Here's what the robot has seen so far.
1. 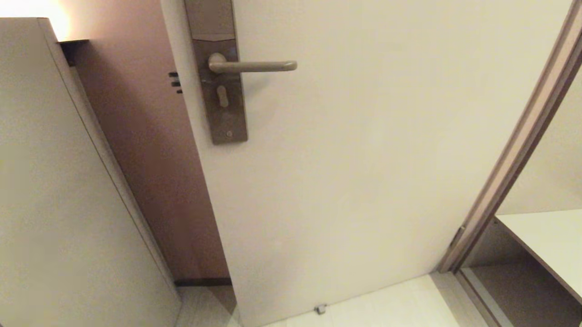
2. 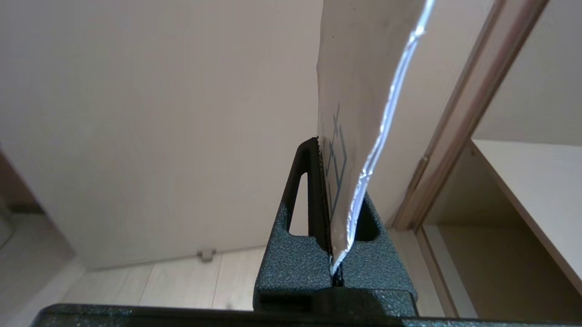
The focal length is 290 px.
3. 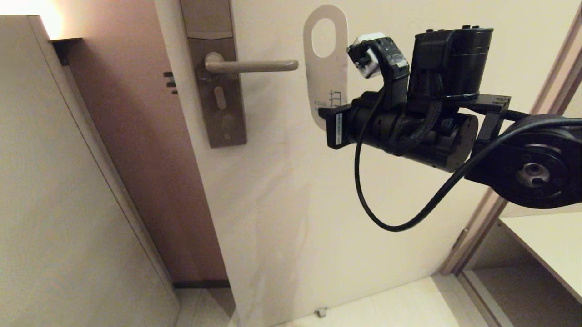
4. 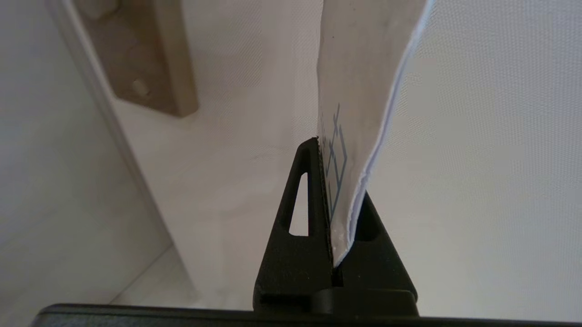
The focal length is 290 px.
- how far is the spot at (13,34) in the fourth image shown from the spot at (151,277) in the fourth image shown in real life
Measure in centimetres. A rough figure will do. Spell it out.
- seventy-six centimetres
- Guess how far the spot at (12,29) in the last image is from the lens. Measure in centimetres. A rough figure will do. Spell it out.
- forty-four centimetres
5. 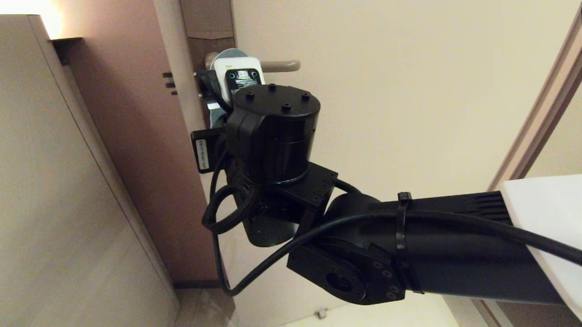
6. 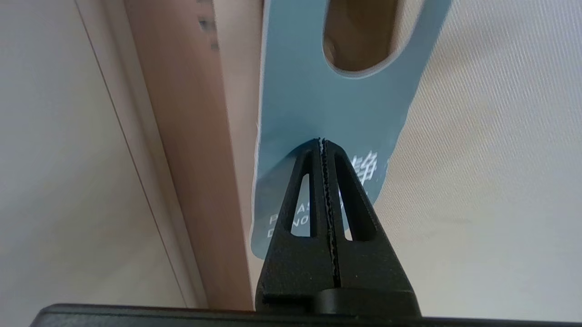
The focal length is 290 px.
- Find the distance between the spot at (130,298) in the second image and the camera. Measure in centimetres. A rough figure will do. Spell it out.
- seventy-five centimetres
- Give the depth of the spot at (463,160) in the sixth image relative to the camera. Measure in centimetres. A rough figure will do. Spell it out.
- twenty centimetres
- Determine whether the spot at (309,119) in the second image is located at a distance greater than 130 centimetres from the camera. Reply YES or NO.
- NO
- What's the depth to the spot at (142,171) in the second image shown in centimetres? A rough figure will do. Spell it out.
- sixty centimetres
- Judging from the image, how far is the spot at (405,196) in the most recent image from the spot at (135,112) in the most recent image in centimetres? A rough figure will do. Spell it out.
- forty-five centimetres
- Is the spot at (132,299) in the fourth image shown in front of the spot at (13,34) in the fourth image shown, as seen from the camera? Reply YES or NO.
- NO
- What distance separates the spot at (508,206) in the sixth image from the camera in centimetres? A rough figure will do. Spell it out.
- twenty centimetres
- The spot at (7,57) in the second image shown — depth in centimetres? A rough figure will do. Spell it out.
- forty-two centimetres
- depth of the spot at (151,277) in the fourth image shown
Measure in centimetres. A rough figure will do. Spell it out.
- ninety-four centimetres
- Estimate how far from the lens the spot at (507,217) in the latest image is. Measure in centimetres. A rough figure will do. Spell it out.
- twenty-one centimetres
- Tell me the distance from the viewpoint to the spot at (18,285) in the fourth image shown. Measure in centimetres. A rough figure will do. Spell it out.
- sixty-one centimetres
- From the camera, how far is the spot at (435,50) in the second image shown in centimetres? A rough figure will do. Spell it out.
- fifty-three centimetres
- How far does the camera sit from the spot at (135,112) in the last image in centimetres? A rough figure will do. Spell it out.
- forty-eight centimetres
